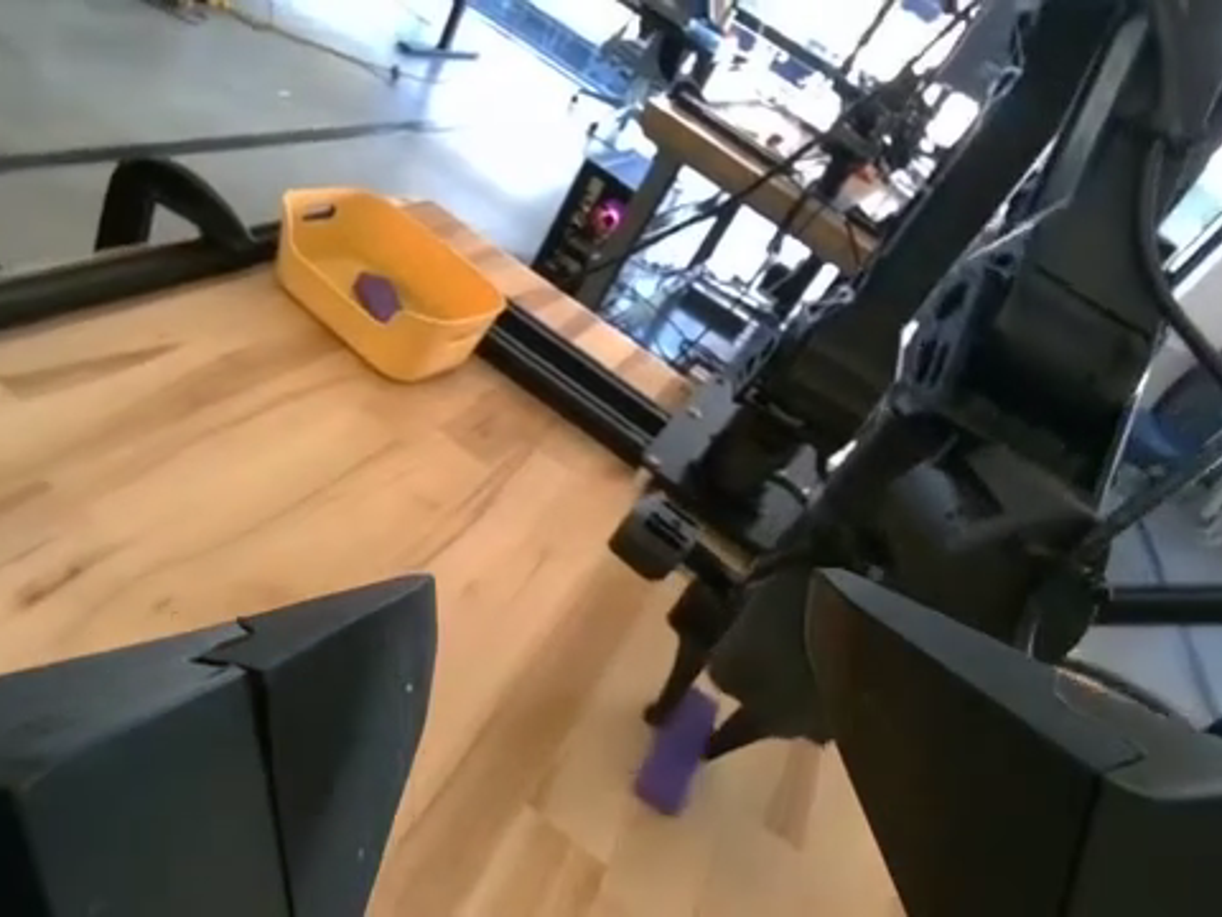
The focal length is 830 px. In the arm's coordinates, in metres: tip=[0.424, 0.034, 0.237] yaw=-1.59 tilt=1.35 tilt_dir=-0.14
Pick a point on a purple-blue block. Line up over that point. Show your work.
Purple-blue block: at (678, 755)
Where the gripper would land: below the image
Error right in the image ≈ 0.177 m
Error up in the image ≈ 0.177 m
Image right, in the arm's axes = (cos(yaw), sin(yaw)) = (cos(-1.59), sin(-1.59)) = (-0.019, -1.000)
Image up, in the arm's axes = (-sin(yaw), cos(yaw)) = (1.000, -0.019)
Move = error right · image right + error up · image up = 0.177 · (-0.019, -1.000) + 0.177 · (1.000, -0.019) = (0.174, -0.180) m
New position = tip + move = (0.424, 0.034) + (0.174, -0.180) = (0.598, -0.146) m
Length of the move = √(0.174² + (-0.180)²) = 0.250 m
Lined up to begin with (within 0.02 m)? 0.250 ≥ 0.02, so no
